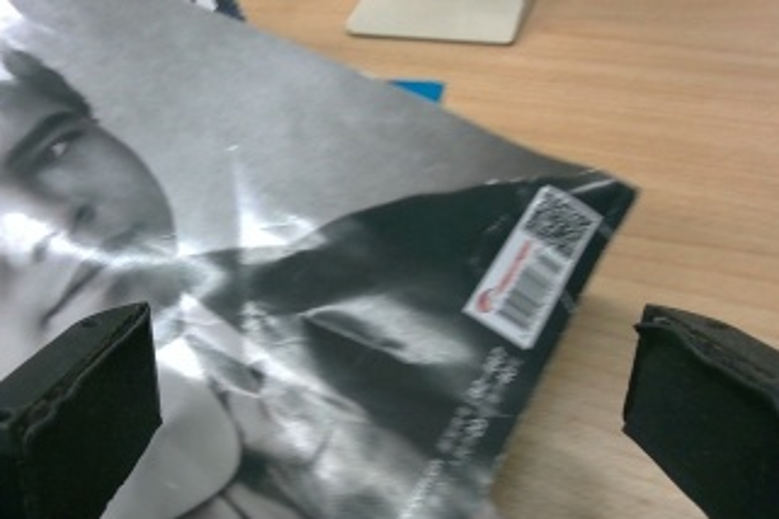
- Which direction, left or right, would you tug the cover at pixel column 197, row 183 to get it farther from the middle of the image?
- Left
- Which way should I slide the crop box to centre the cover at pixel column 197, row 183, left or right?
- Left
